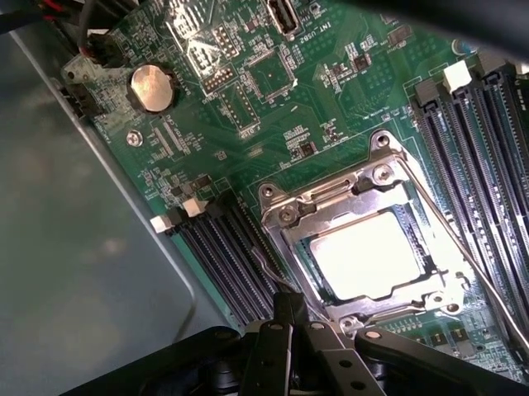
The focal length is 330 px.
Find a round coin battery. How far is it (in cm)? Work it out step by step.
Position in the image: (154, 88)
Edge pixels: (135, 70), (170, 105)
Span in pixels = √((170 − 135)² + (105 − 70)²) = 49 px
Physical span ≈ 2.1 cm
Distance from the camera = focal length × physical span ÷ span in pixels = 330 × 2.1 ÷ 49 = 14.1 cm
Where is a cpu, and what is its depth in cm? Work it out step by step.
Position in the image: (368, 261)
Edge pixels: (326, 279), (407, 239)
Span in pixels = √((407 − 326)² + (279 − 239)²) = 90 px
Physical span ≈ 4.3 cm
Distance from the camera = focal length × physical span ÷ span in pixels = 330 × 4.3 ÷ 90 = 15.8 cm
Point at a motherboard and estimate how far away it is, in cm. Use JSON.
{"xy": [273, 107], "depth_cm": 14.2}
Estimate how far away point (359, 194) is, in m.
0.14
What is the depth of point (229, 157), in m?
0.15
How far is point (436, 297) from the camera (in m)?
0.16
